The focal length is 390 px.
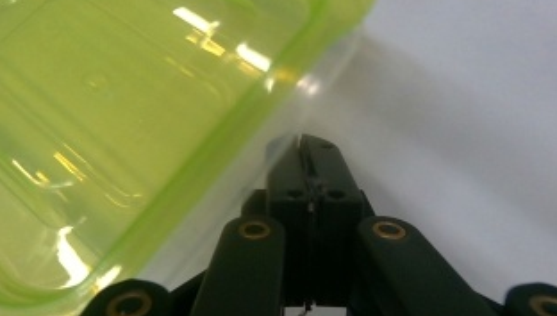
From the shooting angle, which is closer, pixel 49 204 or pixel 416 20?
pixel 49 204

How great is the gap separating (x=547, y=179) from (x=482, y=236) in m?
0.03

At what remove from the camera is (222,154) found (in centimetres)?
11.2

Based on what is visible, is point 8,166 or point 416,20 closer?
point 8,166

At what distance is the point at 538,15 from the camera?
14.1cm

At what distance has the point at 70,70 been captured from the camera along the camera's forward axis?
0.13 m

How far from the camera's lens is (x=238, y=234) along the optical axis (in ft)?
0.23

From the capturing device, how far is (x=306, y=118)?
0.12m

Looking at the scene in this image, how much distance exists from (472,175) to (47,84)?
14.5cm

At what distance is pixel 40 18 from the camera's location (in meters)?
0.15

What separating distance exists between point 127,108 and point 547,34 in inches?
5.72

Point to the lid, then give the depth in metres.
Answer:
[88,99], 0.127 metres

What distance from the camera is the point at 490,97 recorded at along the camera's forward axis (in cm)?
13.1

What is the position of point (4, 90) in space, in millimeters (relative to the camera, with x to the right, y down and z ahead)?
(-98, -24, 133)

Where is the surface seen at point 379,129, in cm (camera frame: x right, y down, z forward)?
(3.3, -0.9, 12.9)

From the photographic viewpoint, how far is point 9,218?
0.11 meters

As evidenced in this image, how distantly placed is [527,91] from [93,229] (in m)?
0.14
